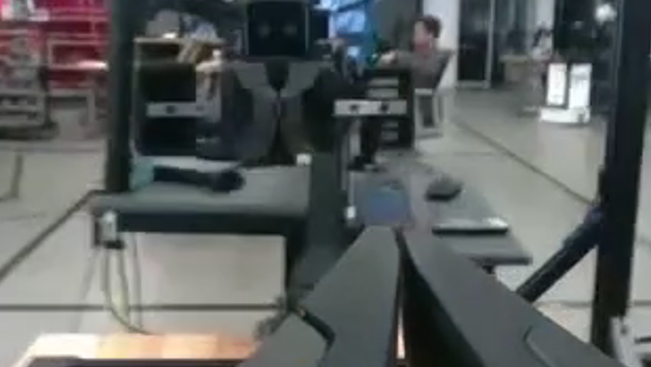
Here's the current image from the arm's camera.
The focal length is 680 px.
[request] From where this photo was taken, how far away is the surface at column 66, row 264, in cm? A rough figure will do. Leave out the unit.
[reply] 287
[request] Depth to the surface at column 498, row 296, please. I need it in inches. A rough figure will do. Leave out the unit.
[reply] 3
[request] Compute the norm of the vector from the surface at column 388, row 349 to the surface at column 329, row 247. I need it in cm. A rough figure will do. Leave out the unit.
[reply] 77
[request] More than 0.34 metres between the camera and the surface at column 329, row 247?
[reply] yes
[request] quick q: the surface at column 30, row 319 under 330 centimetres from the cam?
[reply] yes
